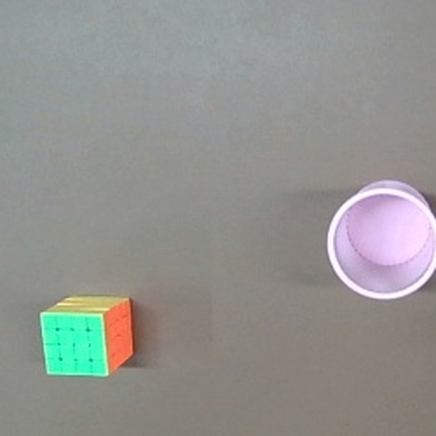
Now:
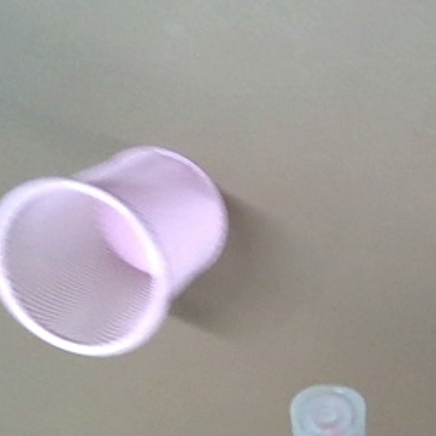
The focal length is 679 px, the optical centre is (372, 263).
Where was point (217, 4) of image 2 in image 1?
[390, 81]
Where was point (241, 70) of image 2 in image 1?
[415, 114]
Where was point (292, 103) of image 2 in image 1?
out of view
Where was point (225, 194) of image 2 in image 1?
[427, 194]
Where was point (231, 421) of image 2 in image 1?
out of view
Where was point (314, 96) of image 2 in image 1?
out of view
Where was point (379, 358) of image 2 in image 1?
out of view
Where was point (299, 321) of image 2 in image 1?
out of view
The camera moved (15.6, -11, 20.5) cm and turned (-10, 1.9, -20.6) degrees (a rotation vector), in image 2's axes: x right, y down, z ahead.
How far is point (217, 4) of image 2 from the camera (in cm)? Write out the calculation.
Same point in image 1: (390, 81)
Lens distortion: small
Corrected for the turn = (390, 81) rotated by (10, -1.9, 20.6) degrees = (457, -35)
Parallax in x = 457 − 217 = 240 px
Pixels from centre = 457 − 372 = 85 px
Depth = (focal length × move right − pixels from centre × move ahead) ÷ parallax = (679 × 15.6 − 85 × 20.5) ÷ 240 = (10592.4 − 1742.5) ÷ 240 = 8849.9 ÷ 240 = 36.9 cm
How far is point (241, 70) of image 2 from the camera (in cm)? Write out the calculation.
Same point in image 1: (415, 114)
Lens distortion: small
Corrected for the turn = (415, 114) rotated by (10, -1.9, 20.6) degrees = (468, 9)
Parallax in x = 468 − 241 = 227 px
Pixels from centre = 468 − 372 = 96 px
Depth = (focal length × move right − pixels from centre × move ahead) ÷ parallax = (679 × 15.6 − 96 × 20.5) ÷ 227 = (10592.4 − 1968) ÷ 227 = 8624.4 ÷ 227 = 38.0 cm
